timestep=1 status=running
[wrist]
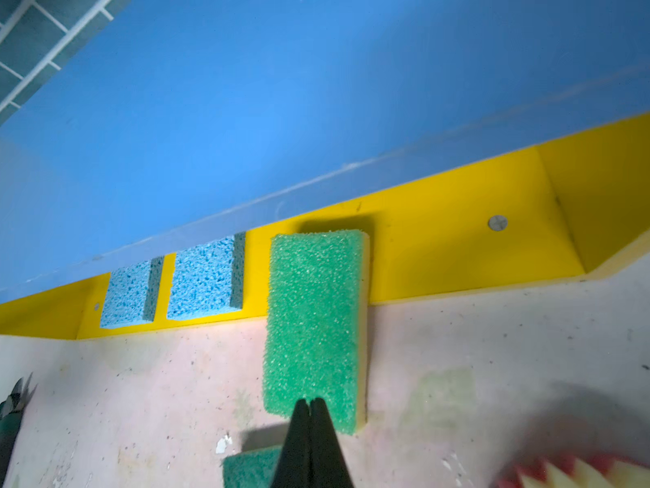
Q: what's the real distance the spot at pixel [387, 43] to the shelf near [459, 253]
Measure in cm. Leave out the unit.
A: 13.4
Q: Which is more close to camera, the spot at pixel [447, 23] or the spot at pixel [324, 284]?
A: spot at pixel [447, 23]
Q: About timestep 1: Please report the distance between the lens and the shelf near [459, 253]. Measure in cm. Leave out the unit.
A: 17.7
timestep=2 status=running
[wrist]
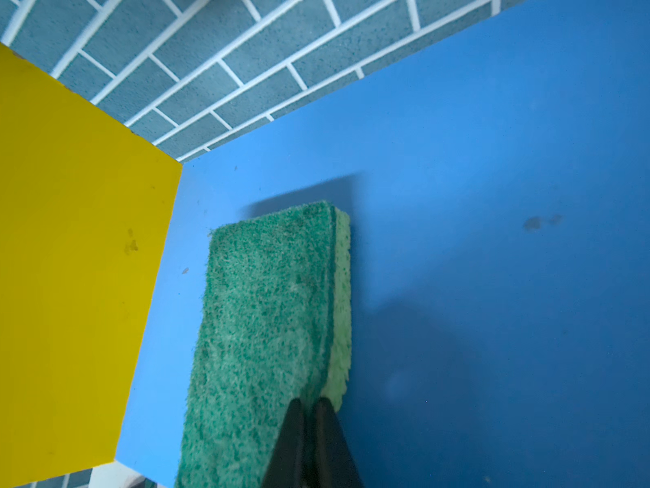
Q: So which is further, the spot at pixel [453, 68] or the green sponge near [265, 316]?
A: spot at pixel [453, 68]
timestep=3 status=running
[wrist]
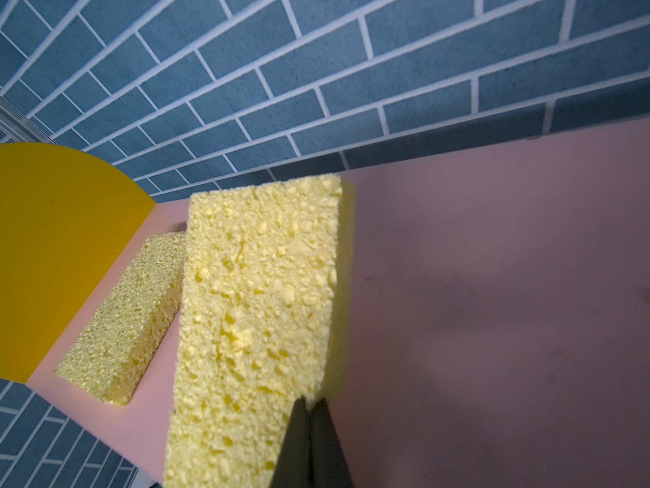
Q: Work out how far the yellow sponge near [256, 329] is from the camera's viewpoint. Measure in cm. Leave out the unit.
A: 9.3
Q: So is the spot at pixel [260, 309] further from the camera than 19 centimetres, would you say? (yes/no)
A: No.
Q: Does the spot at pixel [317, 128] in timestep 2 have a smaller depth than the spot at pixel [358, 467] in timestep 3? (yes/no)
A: No.
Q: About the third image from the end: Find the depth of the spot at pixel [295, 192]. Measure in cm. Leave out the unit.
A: 7.4
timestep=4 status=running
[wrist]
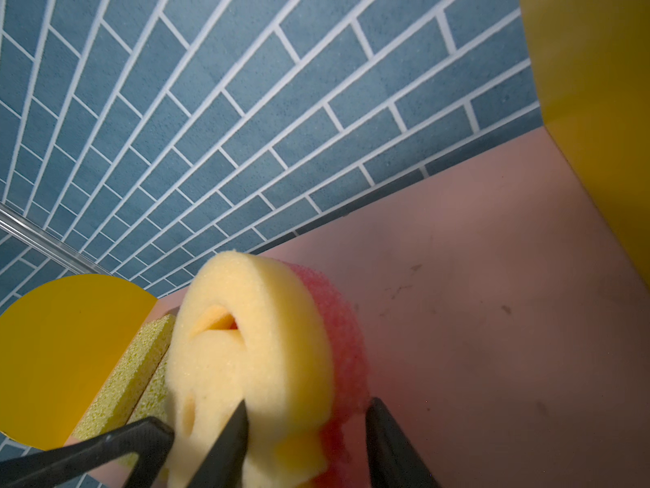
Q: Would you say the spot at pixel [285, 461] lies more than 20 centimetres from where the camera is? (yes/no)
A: No.
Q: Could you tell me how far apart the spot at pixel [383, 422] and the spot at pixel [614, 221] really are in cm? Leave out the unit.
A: 10.6
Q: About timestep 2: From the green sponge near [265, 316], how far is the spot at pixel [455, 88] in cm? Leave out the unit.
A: 12.3
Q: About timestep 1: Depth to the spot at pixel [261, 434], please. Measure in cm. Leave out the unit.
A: 19.9
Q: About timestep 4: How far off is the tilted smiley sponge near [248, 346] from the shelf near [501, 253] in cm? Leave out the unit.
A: 11.7
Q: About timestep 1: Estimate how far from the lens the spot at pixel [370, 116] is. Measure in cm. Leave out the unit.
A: 7.0
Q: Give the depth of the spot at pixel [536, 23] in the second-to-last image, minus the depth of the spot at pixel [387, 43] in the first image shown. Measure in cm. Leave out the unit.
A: 17.0
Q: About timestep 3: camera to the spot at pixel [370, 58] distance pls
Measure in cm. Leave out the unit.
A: 28.8
